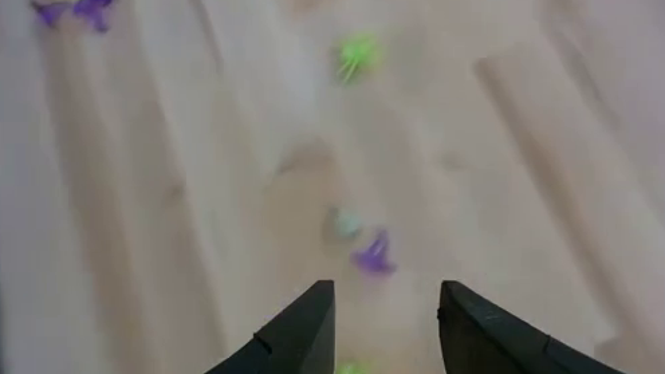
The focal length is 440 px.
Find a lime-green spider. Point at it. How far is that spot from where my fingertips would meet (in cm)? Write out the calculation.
Where the fingertips would meet: at (397, 306), depth ≈ 10.9 cm
Lime-green spider: at (359, 47), depth ≈ 25.1 cm
Forward = object depth - fingertip depth = 25.1 - 10.9 = 14.2 cm
Right of the fingertips ≈ -0.8 cm
Down from the fingertips ≈ -12.6 cm
Straight-line distance = √(forward² + right² + down²) = √(14.2² + (-0.8)² + (-12.6)²) = 19.0 cm
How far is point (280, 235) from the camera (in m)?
0.235
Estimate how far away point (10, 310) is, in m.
0.260
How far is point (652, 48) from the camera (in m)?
0.216
